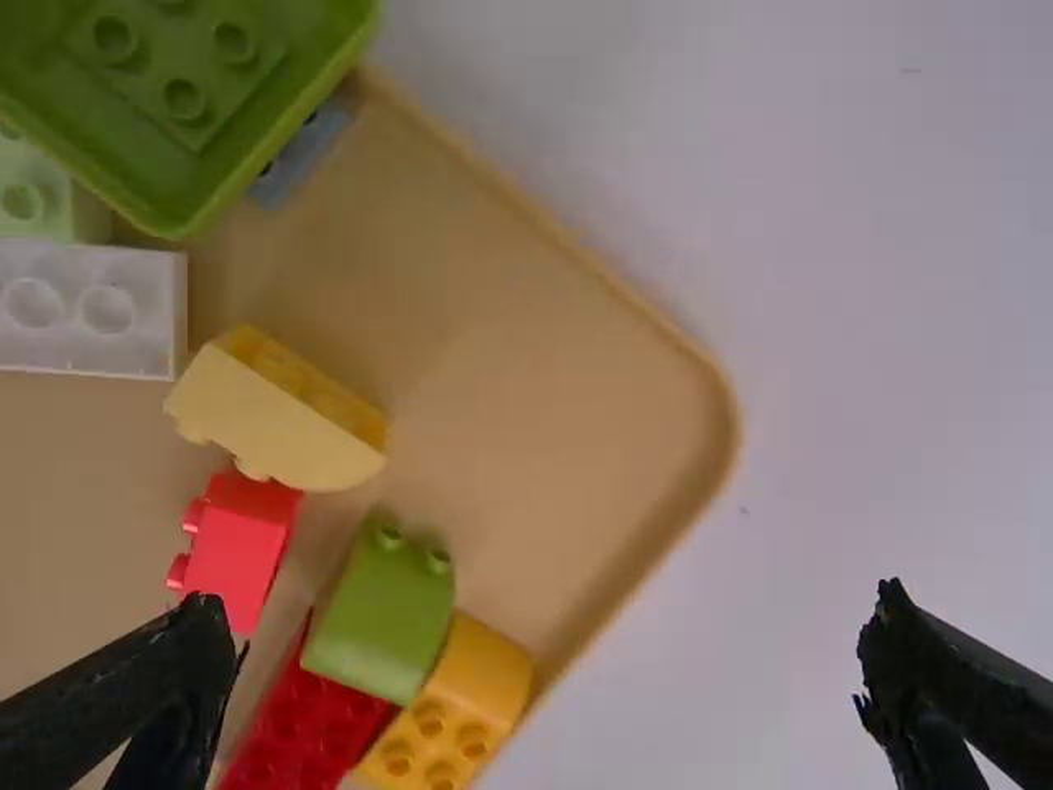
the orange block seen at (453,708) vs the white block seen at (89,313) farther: the orange block
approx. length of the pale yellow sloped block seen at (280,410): 50 mm
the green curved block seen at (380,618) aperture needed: 34 mm
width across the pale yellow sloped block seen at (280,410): 33 mm
